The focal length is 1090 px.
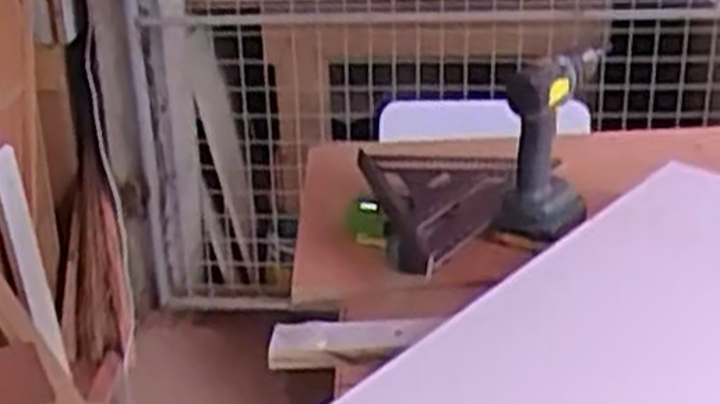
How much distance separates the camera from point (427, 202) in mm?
1410

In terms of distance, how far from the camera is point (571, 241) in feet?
4.201

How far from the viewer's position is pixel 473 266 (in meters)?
1.283

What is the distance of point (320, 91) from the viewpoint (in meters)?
2.403

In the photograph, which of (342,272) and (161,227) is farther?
(161,227)

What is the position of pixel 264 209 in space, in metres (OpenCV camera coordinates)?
(-0.228, 0.018, 2.600)

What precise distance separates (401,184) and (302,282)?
21.2cm

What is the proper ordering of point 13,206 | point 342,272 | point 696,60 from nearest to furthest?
point 342,272 < point 13,206 < point 696,60

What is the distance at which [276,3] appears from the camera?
2322 millimetres

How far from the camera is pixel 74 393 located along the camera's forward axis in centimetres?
233.2

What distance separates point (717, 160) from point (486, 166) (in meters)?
0.370

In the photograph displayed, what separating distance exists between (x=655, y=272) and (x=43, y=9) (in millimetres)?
1479

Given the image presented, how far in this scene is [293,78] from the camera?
239.1cm

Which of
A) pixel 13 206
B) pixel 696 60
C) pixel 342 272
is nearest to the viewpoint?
pixel 342 272

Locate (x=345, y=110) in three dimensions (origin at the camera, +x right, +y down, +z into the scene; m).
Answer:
(-0.033, -0.204, 2.439)

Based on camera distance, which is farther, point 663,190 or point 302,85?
point 302,85

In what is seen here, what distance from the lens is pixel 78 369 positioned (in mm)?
2470

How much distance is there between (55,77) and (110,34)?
15.7 cm

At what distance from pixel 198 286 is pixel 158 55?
0.604 metres

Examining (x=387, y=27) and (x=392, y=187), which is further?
(x=387, y=27)

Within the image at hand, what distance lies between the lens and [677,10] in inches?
92.57

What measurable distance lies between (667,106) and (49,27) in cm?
135.4

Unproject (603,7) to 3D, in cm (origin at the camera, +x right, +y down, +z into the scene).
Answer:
(52.1, -41.6, 234.6)
